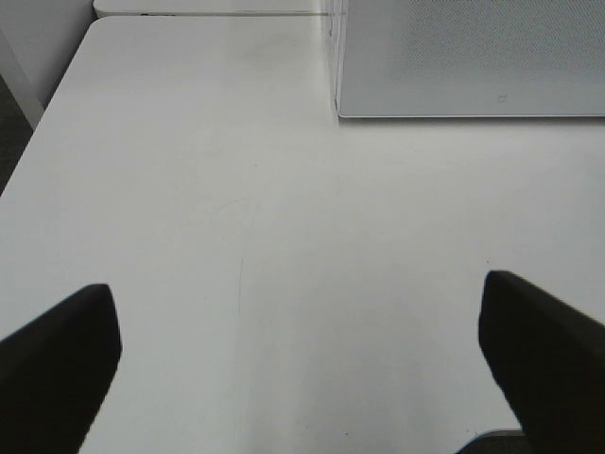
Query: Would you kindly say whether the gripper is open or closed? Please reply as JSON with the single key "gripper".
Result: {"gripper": "open"}
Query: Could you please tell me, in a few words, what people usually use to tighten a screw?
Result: A screwdriver
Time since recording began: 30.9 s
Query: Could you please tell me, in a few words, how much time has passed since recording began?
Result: 30.9 s
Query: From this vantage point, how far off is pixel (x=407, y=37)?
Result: The image puts pixel (x=407, y=37) at a depth of 464 millimetres.
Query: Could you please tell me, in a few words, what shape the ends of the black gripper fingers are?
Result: Tapered with rounded tips
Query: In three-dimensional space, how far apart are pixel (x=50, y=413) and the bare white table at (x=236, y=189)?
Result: The actual distance between pixel (x=50, y=413) and the bare white table at (x=236, y=189) is close to 398 millimetres.
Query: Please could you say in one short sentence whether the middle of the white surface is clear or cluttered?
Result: The middle of the white surface is clear.
